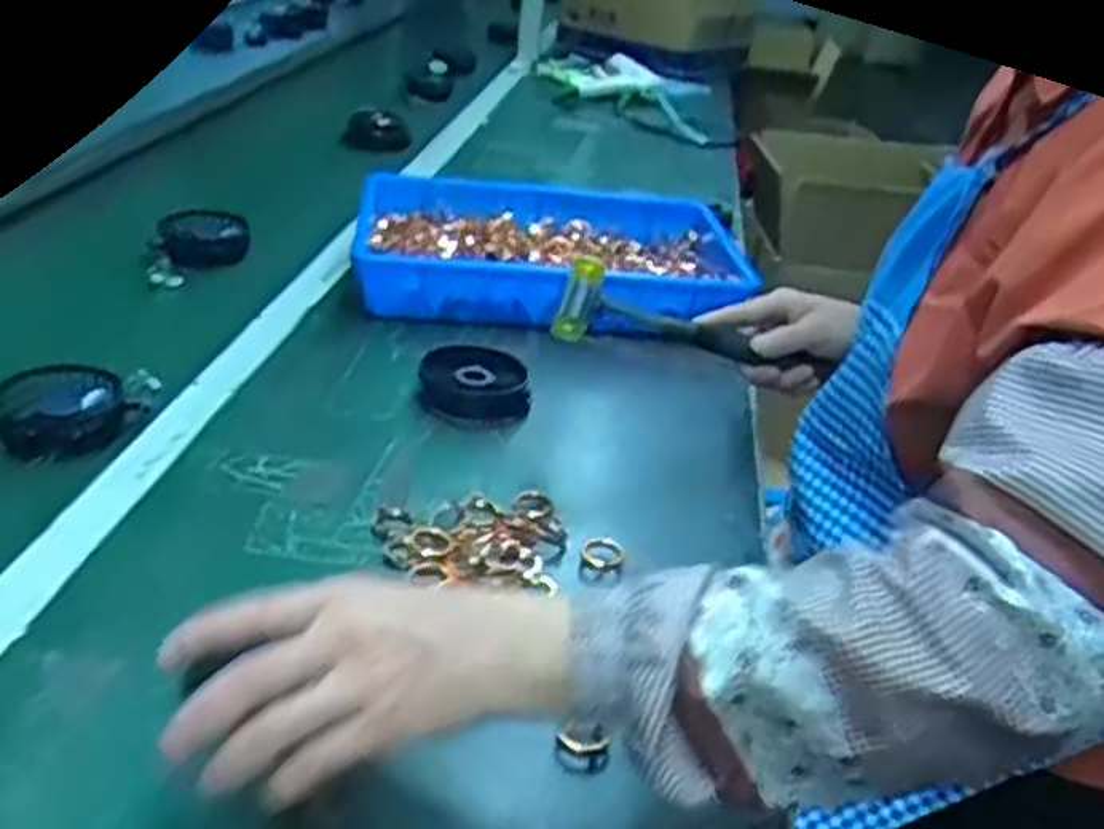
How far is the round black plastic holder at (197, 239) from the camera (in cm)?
105.3
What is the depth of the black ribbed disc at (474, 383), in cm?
78.9
